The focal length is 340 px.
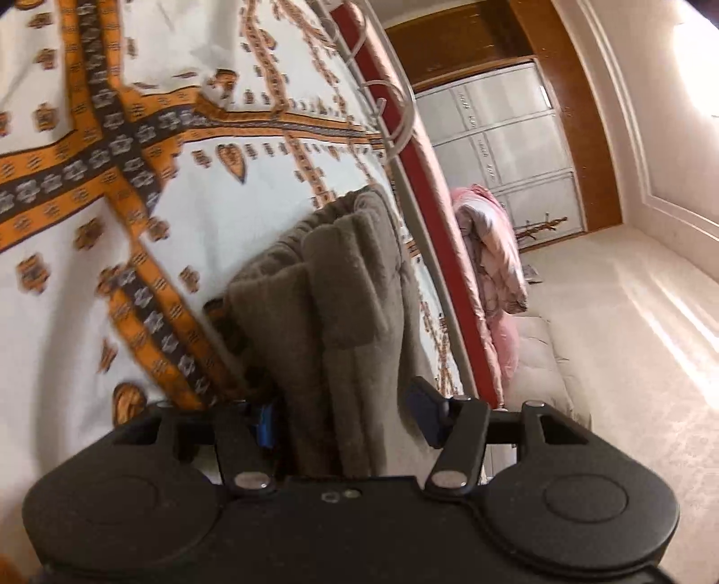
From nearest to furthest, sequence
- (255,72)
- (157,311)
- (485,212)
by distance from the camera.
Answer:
(157,311) → (255,72) → (485,212)

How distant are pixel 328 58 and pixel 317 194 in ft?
1.075

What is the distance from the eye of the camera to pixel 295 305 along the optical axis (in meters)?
0.115

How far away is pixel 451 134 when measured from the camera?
3326 millimetres

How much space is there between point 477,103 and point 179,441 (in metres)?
4.059

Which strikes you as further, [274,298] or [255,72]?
[255,72]

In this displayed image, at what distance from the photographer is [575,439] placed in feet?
0.233

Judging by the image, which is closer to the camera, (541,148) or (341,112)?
(341,112)

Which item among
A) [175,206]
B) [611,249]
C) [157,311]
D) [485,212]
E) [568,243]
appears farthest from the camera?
[568,243]

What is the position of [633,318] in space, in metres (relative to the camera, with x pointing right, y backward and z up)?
(2.166, -1.902, -0.103)

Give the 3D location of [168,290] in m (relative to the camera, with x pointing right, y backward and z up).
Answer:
(-0.065, -0.106, 0.005)

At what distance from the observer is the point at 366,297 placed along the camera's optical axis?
0.112m

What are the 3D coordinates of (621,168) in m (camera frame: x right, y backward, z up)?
(3.226, -2.779, 1.633)

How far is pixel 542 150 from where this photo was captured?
3.114 m

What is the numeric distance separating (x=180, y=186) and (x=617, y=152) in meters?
4.484

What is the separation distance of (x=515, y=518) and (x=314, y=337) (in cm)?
8.7

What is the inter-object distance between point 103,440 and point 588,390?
2.236 m

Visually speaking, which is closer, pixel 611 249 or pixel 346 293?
pixel 346 293

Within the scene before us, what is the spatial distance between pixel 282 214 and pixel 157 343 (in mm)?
124

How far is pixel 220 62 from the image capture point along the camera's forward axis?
145mm

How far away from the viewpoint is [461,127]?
10.703ft

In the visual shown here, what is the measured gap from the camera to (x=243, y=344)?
0.131 meters

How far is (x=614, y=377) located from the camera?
1.594 m
